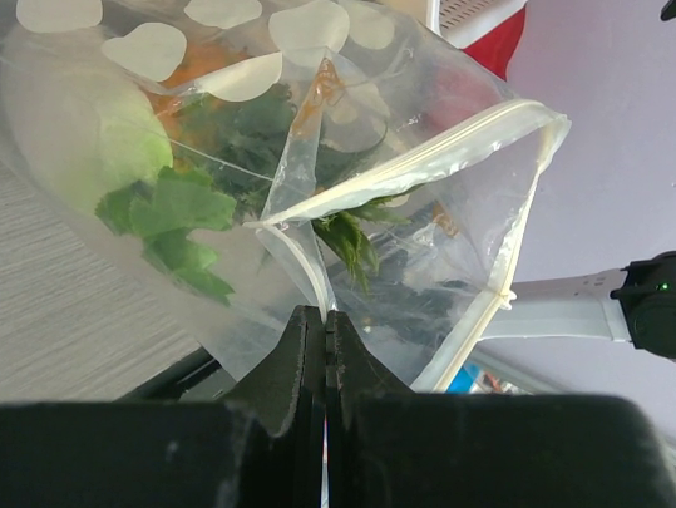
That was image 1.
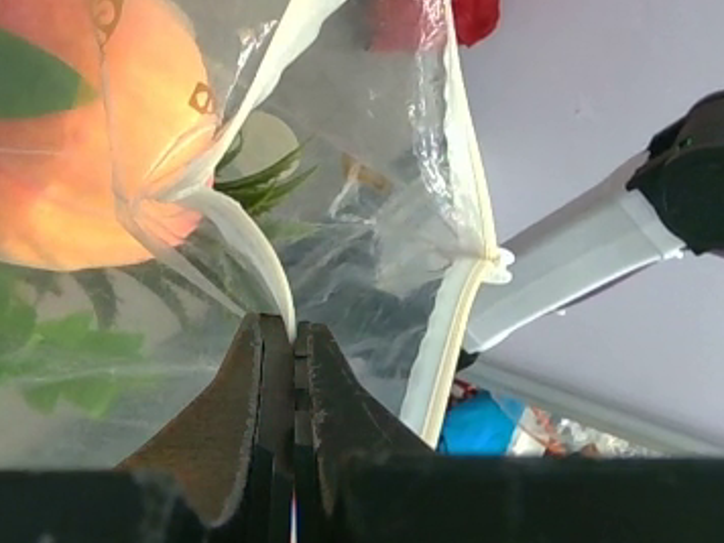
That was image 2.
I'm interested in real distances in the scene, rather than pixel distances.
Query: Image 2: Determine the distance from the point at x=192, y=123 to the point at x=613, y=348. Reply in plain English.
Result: approx 87.5 cm
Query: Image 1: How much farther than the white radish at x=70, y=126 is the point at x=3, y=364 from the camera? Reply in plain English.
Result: 14.1 cm.
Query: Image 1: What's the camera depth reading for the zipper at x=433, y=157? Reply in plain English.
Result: 14.7 cm, roughly.
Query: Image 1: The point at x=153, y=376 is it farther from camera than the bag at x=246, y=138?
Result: Yes
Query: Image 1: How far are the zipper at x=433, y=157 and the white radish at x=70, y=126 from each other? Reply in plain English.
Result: Roughly 11.5 cm.
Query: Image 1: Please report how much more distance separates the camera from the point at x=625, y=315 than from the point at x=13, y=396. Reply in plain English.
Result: The point at x=625, y=315 sits 14.3 cm further back.
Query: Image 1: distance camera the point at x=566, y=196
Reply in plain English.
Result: It's 79.9 cm away.
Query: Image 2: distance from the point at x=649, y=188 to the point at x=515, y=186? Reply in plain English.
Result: Estimated: 45.8 cm.
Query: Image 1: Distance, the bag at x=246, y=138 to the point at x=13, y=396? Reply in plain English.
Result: They're about 27.2 cm apart.
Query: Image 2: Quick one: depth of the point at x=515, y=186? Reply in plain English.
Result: It's about 93.2 cm away.
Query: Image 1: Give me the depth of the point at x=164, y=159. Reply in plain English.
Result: 14.7 cm or so.
